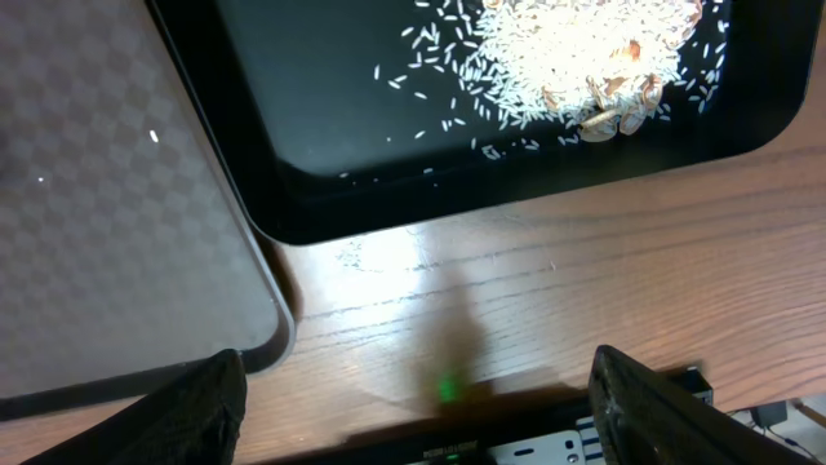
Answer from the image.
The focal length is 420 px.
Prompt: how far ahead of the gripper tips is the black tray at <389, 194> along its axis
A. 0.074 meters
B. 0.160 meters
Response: B

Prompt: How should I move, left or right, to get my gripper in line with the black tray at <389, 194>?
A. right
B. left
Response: B

